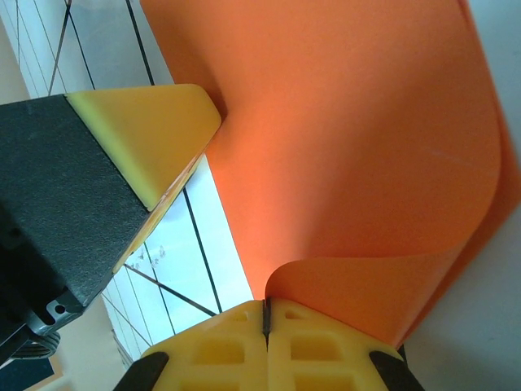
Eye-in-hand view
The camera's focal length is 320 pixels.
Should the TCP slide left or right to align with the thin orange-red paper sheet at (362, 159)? right
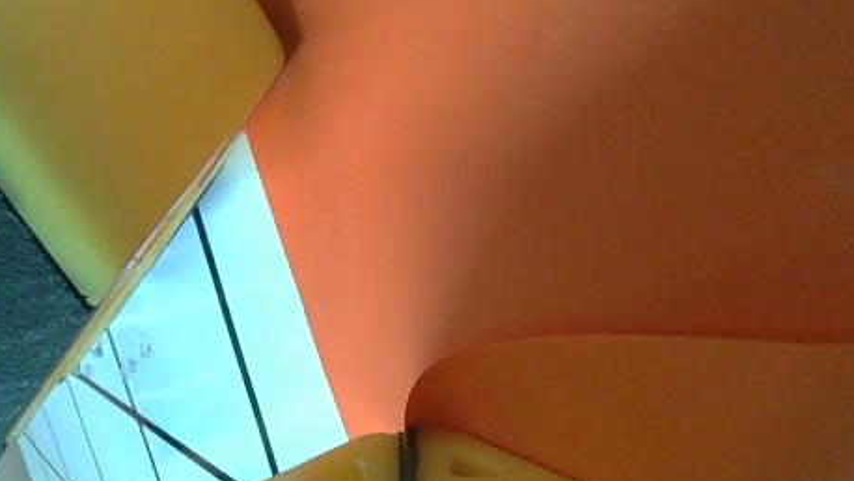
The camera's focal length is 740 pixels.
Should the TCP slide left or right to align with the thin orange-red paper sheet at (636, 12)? right
